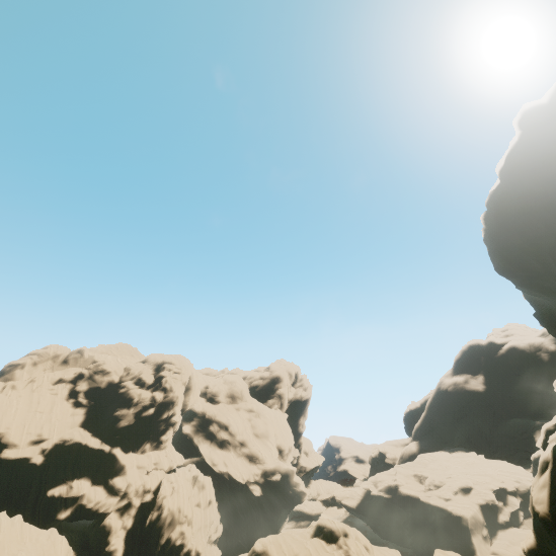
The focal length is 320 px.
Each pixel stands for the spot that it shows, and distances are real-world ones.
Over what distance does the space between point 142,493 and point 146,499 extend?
105cm

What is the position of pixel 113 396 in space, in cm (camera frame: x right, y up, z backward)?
(-3046, -2184, -5999)

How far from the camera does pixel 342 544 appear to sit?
3476 centimetres

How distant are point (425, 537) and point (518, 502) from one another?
1604 centimetres

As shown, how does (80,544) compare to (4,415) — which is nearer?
(80,544)

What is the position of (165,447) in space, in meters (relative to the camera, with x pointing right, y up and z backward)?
(-19.92, -29.72, -57.45)

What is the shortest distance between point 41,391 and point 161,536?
102 ft

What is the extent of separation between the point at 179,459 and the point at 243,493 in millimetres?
18260

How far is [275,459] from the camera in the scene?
237 ft

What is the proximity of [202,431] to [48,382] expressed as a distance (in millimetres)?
35590

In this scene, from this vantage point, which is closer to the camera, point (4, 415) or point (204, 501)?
point (4, 415)

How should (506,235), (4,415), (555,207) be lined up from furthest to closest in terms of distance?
(4,415), (506,235), (555,207)

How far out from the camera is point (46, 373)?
60.7 m

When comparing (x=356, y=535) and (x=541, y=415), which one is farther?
(x=541, y=415)

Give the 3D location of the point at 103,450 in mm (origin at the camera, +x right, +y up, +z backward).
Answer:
(-27595, -27104, -51357)

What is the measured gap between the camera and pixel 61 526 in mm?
46454

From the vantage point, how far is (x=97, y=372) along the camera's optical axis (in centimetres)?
6192

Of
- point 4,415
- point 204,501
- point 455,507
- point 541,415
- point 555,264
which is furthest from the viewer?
point 541,415

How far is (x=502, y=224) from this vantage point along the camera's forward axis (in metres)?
32.7

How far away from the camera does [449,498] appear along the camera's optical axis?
56.7 meters

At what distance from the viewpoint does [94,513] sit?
45471 millimetres

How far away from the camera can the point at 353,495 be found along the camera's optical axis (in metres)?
70.2

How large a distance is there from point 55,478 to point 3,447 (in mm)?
8414
